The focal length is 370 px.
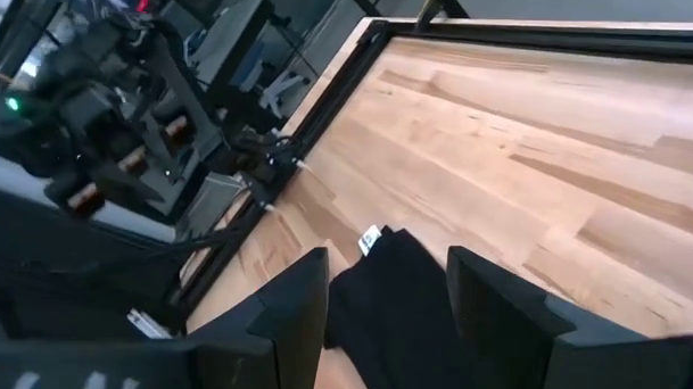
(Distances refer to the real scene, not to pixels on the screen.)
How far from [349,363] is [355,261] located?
0.13 metres

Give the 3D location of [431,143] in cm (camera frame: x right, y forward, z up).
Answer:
(11.9, 51.6, 7.1)

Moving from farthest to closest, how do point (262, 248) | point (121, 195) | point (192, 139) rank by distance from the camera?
point (262, 248)
point (192, 139)
point (121, 195)

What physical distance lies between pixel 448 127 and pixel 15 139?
1.697 ft

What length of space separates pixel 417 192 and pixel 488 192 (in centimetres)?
10.3

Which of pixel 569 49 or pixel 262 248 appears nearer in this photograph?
pixel 569 49

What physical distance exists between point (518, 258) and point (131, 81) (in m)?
0.48

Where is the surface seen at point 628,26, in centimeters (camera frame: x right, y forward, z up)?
(28.9, 37.1, 17.2)

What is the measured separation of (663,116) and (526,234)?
0.509 feet

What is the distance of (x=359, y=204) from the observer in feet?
1.86

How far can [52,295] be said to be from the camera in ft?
2.12

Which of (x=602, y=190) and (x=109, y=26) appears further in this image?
(x=109, y=26)

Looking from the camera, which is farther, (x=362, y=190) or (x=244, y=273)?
(x=244, y=273)

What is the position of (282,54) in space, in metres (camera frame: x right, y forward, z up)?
(-0.612, 3.612, 1.358)

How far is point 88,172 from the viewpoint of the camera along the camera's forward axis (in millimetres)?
432

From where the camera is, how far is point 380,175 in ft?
1.85

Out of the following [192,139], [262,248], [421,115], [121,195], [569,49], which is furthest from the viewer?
[262,248]

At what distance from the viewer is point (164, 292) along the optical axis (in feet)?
2.66

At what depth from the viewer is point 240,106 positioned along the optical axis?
4.035ft

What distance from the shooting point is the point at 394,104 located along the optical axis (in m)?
0.63

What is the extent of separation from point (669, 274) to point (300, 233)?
49.4 cm

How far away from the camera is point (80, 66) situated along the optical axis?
44.8 cm

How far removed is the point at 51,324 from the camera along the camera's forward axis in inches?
24.45
